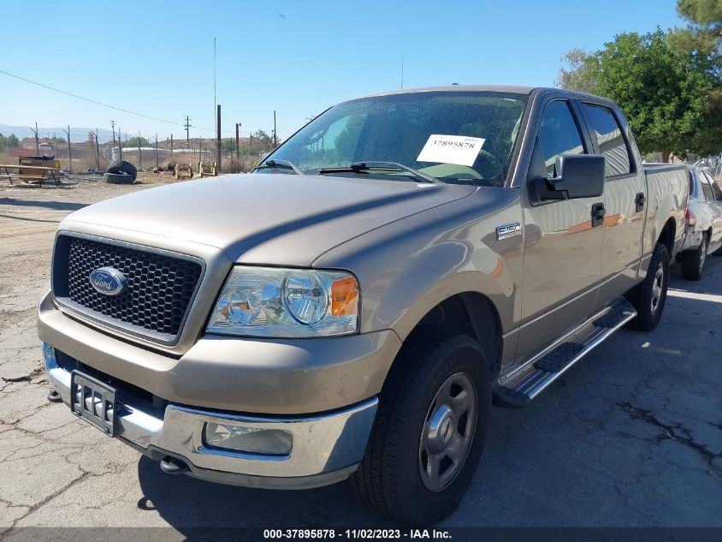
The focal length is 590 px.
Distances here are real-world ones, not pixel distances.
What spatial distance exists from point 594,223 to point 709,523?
1.76 metres

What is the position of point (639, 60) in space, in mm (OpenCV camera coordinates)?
(7935, -5996, 16681)

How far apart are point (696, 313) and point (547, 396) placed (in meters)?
3.28

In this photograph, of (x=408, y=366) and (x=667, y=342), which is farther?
(x=667, y=342)

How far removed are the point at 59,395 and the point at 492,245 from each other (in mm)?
2049

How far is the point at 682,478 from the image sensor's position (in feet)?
9.79

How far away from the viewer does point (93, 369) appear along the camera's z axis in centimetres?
246

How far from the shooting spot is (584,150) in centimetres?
381

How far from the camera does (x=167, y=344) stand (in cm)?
210

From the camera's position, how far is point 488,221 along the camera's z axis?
8.69 feet

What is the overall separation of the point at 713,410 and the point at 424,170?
8.29ft

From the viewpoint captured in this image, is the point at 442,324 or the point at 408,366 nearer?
the point at 408,366

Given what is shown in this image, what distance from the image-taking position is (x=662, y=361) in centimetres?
472

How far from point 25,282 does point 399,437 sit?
238 inches

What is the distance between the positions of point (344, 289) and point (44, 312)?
5.15 feet

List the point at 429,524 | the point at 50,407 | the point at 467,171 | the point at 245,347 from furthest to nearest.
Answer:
the point at 50,407
the point at 467,171
the point at 429,524
the point at 245,347

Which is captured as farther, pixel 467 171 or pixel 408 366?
pixel 467 171

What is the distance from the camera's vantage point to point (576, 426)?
3.52m

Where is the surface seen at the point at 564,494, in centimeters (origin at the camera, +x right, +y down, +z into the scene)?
(97, 107, 280)

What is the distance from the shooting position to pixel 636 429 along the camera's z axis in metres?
3.52

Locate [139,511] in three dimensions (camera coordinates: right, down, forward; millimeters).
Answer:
(-989, 1076, 2622)

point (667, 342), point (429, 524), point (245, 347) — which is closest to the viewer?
point (245, 347)

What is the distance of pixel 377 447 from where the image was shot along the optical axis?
2.18 metres
